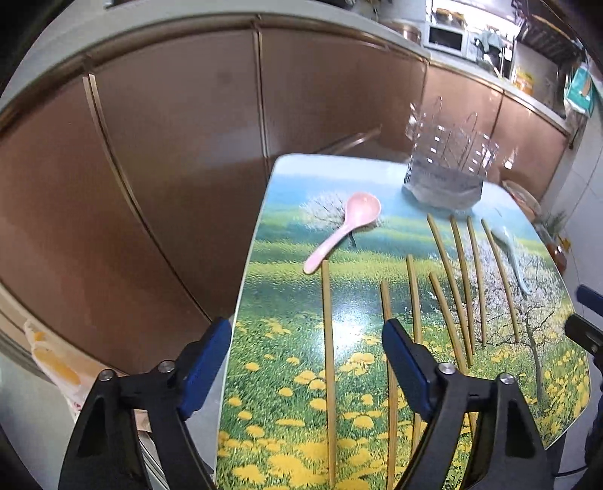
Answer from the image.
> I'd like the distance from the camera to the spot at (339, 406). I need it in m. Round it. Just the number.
0.17
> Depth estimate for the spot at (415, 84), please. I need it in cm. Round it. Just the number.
76
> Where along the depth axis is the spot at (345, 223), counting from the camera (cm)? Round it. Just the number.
30
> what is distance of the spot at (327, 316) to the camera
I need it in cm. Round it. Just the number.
22
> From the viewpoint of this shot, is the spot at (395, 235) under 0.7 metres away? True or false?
true
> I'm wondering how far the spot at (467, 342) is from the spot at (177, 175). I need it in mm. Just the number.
418
